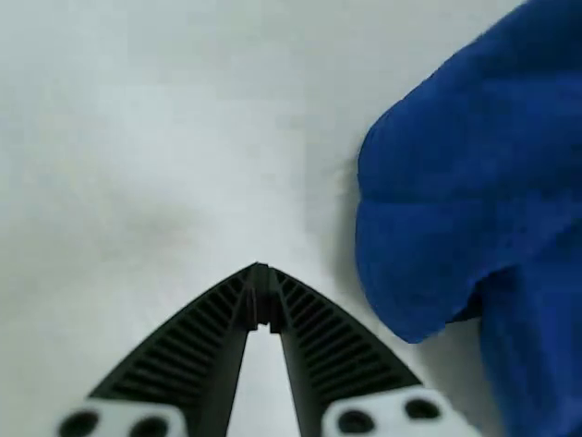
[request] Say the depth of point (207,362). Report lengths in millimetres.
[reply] Estimated at 92 millimetres.
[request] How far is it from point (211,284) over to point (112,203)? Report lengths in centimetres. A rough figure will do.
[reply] Roughly 6 centimetres.
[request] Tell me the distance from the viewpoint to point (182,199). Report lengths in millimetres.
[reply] Its depth is about 193 millimetres.
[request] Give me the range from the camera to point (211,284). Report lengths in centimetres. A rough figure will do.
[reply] Approximately 20 centimetres.
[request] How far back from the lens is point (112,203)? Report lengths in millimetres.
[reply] Approximately 197 millimetres.
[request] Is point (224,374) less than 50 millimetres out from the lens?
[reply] No.
